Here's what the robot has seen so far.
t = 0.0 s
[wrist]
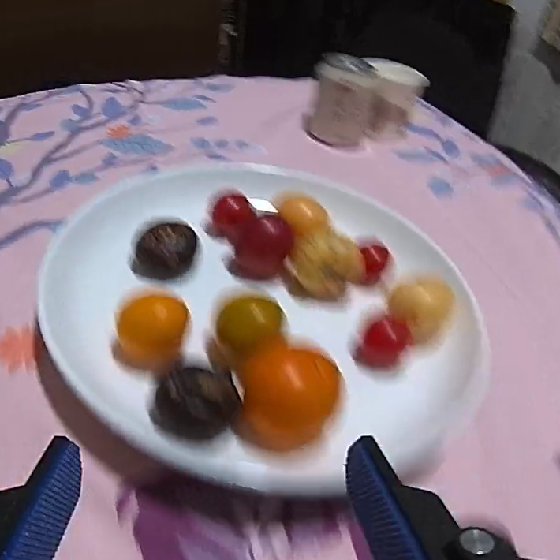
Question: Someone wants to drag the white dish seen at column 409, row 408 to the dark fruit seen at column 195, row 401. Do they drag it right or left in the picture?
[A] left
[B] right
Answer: [A]

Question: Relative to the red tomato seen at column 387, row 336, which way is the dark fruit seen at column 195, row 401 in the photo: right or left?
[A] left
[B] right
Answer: [A]

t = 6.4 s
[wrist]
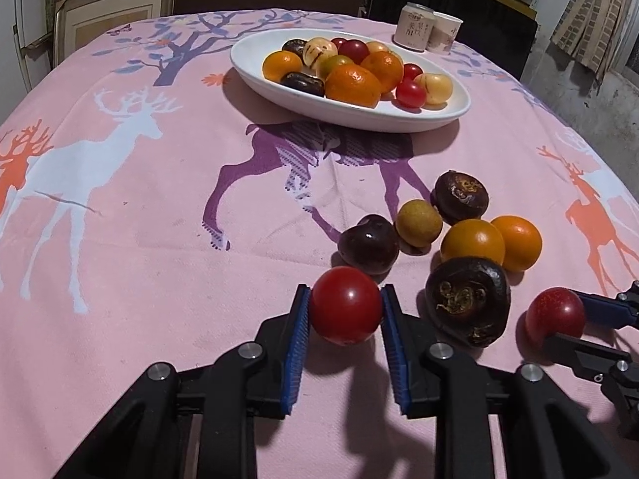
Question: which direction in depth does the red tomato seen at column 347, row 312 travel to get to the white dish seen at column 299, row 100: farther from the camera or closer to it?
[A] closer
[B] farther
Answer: [B]

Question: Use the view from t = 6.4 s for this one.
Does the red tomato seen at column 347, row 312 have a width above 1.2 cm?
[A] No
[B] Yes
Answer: [B]

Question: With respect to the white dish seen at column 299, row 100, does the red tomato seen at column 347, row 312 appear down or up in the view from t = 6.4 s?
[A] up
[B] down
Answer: [B]

